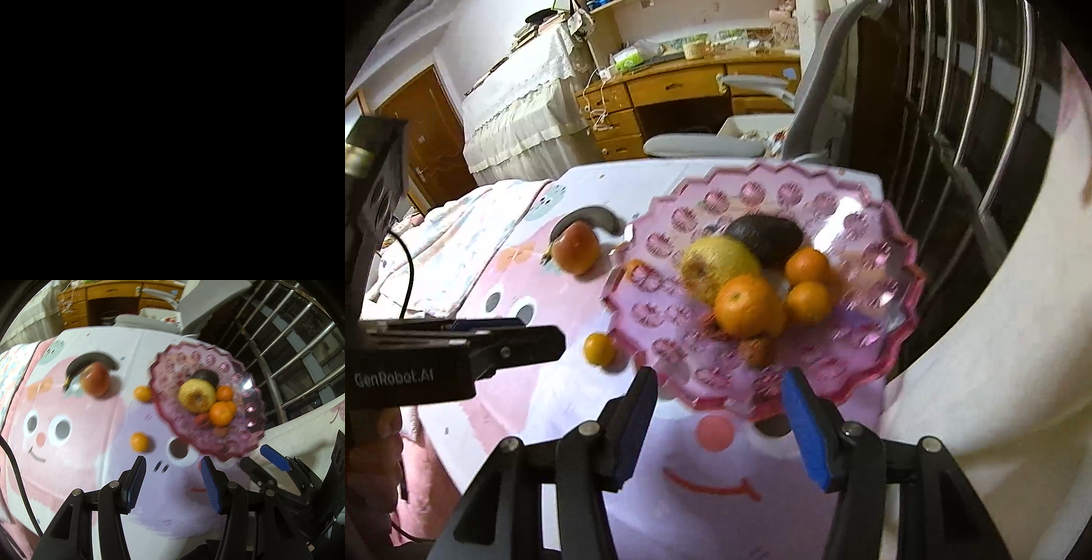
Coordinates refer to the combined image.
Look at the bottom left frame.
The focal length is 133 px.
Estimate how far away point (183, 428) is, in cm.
20.8
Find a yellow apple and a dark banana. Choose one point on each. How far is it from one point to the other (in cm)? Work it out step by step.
Yellow apple: pixel (197, 395), depth: about 22.8 cm
Dark banana: pixel (90, 357), depth: about 24.1 cm
Gap across the image: about 26.4 cm
Depth gap = 24.1 - 22.8 = 1.3 cm
Straight-line distance = sqrt(gap across the image^2 + depth gap^2) = sqrt(26.4^2 + 1.3^2) = 26.4 cm
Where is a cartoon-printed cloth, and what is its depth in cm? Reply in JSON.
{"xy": [71, 463], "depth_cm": 19.2}
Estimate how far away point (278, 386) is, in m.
0.335
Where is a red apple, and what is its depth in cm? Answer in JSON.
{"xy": [96, 380], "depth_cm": 20.5}
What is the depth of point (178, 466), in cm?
24.3
